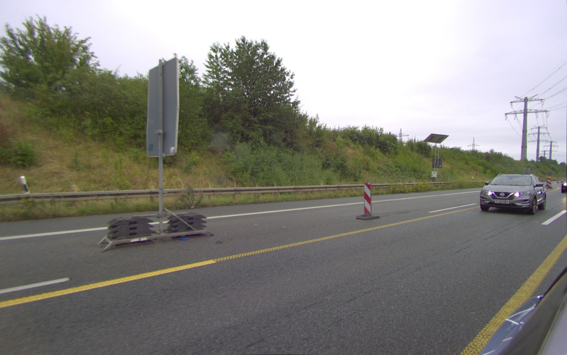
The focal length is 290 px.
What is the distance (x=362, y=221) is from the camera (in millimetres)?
9335

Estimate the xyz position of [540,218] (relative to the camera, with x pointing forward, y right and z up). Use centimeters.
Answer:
(1007, 896, -147)

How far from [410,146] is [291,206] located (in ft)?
134

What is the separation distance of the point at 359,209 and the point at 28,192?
43.6 feet

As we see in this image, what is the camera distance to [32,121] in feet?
53.7

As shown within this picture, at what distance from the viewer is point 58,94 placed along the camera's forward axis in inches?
638

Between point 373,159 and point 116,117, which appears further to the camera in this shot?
point 373,159

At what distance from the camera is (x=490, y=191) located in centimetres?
1224

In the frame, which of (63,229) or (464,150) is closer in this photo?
(63,229)

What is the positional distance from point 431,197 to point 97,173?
19.6 meters

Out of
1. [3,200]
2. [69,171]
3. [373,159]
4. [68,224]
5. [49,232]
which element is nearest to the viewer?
[49,232]

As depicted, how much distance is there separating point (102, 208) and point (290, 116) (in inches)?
737

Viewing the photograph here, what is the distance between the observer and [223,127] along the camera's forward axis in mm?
22866

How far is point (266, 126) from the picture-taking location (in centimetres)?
2320

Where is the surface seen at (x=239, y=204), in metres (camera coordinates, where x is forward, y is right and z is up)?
(13.92, -1.91, -1.38)

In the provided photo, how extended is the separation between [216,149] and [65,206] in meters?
12.4

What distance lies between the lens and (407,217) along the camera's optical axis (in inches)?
392

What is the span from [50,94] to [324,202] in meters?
17.4

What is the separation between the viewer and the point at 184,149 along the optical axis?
20.2 metres

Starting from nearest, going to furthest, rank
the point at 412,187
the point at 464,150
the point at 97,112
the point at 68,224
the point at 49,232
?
1. the point at 49,232
2. the point at 68,224
3. the point at 97,112
4. the point at 412,187
5. the point at 464,150

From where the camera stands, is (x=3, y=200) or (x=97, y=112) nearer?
(x=3, y=200)

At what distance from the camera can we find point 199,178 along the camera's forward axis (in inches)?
702

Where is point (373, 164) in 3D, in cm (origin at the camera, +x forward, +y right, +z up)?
(3148, 1008, 105)
